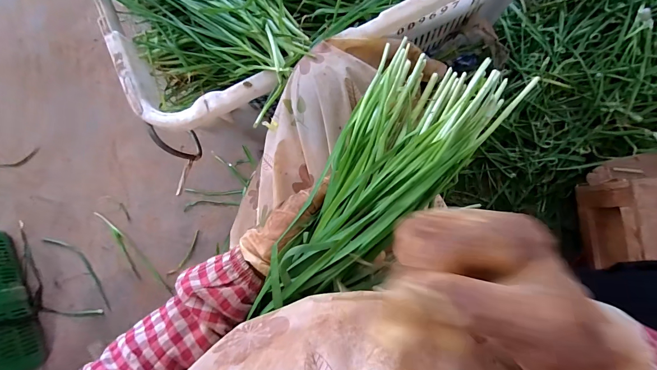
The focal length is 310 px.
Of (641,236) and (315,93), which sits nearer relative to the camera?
(315,93)

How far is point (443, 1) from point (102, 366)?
0.52 m

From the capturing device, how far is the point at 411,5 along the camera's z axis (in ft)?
1.28

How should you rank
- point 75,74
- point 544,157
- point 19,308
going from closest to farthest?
point 544,157 < point 19,308 < point 75,74

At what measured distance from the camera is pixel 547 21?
0.67 meters

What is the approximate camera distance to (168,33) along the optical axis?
18.17 inches

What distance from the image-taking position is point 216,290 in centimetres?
27.7

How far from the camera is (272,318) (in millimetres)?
236

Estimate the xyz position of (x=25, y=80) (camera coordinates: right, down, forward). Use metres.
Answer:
(-0.863, -0.298, 0.886)

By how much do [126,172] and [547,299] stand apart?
951 millimetres

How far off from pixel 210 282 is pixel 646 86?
79.6 centimetres

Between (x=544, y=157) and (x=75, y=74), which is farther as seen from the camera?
(x=75, y=74)

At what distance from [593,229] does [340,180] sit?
0.48 meters

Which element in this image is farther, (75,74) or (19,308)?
(75,74)

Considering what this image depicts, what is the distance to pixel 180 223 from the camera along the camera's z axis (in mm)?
790

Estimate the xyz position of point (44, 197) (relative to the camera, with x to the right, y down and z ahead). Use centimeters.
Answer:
(-77.7, 3.5, 85.1)

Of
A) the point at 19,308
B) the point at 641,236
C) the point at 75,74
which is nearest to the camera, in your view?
the point at 641,236

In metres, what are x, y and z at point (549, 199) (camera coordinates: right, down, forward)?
(0.472, 0.032, 0.665)

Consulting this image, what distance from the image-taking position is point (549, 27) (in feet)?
2.16

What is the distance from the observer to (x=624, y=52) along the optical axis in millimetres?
579

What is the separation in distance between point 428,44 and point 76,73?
3.138 feet

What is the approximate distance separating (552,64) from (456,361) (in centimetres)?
67.7

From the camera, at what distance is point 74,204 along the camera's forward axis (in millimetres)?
843
